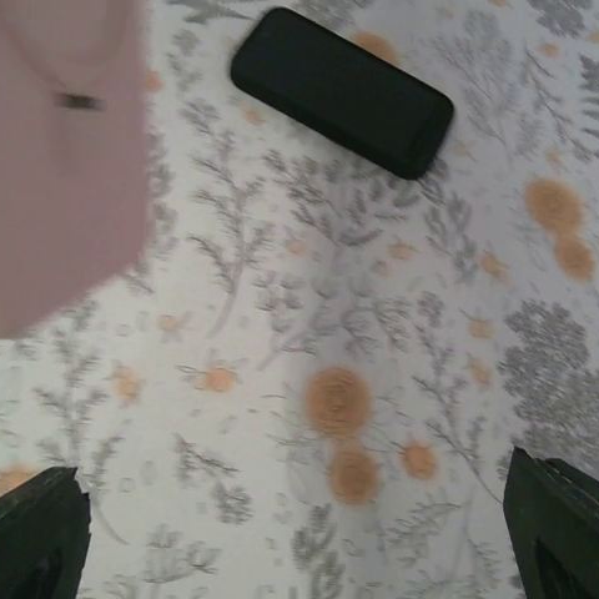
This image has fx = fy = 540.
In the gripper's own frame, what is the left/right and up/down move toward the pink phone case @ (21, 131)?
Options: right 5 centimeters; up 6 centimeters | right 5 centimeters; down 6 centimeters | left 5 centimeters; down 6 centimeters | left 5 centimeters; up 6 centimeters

left 5 centimeters; up 6 centimeters

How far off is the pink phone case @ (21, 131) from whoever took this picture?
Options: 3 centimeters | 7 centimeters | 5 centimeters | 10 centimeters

10 centimeters

